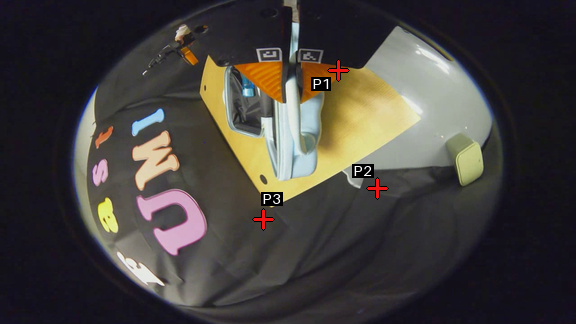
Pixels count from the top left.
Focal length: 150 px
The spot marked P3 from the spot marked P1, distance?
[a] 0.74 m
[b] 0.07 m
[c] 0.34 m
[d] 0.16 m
[a]
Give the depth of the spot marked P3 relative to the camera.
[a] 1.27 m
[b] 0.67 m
[b]
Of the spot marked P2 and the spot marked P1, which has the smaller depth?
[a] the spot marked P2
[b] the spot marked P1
[b]
